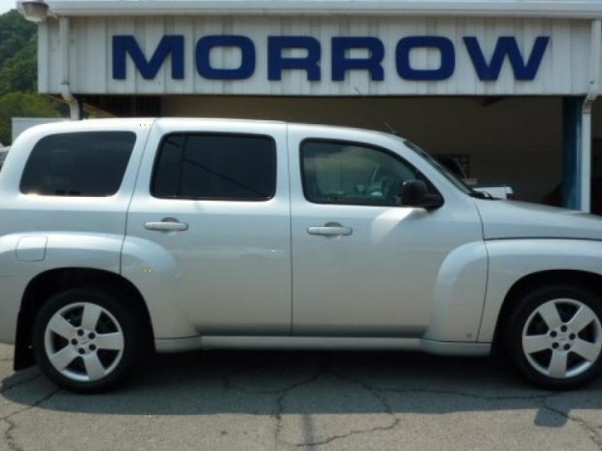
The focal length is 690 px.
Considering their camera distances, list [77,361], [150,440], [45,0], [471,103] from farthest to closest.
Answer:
[471,103]
[45,0]
[77,361]
[150,440]

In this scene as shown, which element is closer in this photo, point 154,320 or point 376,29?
point 154,320

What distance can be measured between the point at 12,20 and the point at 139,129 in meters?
64.3

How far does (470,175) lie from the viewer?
18373 millimetres

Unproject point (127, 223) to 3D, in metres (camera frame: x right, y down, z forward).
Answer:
(-1.13, -0.01, 4.57)

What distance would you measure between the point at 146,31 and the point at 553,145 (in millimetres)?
11540

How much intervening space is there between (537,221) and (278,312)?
72.1 inches

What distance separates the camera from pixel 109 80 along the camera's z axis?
11.2 m

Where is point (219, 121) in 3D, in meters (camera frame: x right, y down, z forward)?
(-0.57, -0.73, 4.91)

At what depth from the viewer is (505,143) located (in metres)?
18.2

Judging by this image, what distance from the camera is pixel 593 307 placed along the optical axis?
14.7 ft

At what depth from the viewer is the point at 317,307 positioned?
4.55 metres

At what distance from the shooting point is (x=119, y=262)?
14.8 feet

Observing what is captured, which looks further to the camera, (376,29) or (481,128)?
(481,128)

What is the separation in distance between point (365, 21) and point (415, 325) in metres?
7.58

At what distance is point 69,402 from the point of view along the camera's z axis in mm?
4612

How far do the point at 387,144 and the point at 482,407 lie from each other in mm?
1865

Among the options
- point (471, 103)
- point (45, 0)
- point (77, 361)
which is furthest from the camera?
point (471, 103)

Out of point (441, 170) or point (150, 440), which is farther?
point (441, 170)

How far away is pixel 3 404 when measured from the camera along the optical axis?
4.63 meters

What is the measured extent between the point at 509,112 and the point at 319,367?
14458 millimetres

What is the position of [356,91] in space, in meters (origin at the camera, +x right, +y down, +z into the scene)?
(0.90, -2.16, 11.12)

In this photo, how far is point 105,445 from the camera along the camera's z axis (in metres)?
3.90
